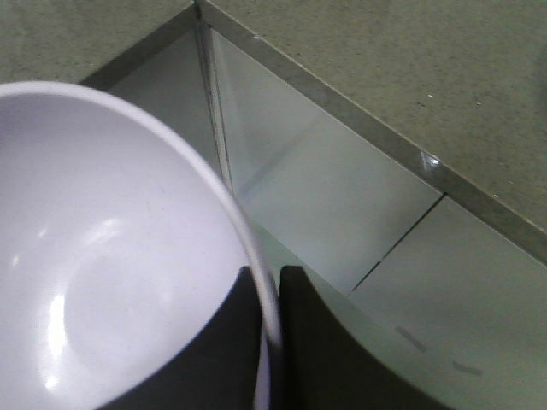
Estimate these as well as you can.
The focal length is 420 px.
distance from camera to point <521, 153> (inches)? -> Approximately 18.6in.
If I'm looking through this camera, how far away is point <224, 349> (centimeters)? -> Approximately 7.6cm.
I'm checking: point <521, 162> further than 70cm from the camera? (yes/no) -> No.
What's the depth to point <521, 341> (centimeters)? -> Approximately 60.4cm.
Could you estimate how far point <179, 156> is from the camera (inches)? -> Approximately 5.4in.
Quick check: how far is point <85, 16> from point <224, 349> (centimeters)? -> Approximately 63.3cm.
